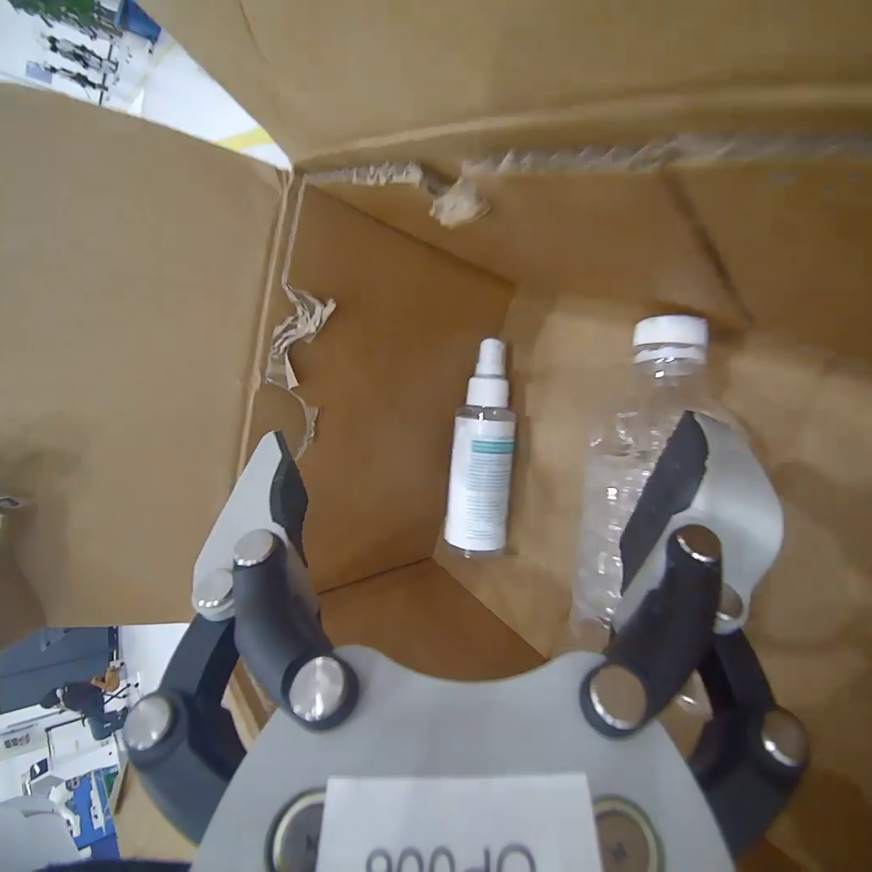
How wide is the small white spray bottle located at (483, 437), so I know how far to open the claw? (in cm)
Approximately 3.8 centimetres

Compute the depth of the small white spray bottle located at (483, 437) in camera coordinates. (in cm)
Approximately 24.3 centimetres

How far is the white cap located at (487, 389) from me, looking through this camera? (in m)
Approximately 0.248 metres

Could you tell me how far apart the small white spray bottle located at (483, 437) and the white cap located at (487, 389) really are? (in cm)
Approximately 3.0 centimetres

